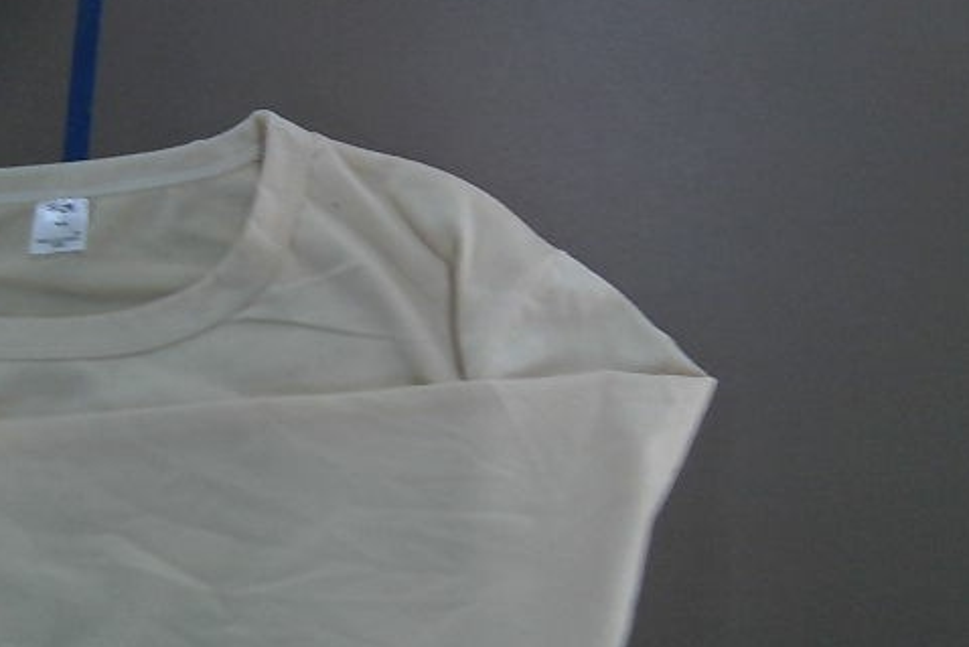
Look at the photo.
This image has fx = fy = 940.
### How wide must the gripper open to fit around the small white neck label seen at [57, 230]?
About 2 cm.

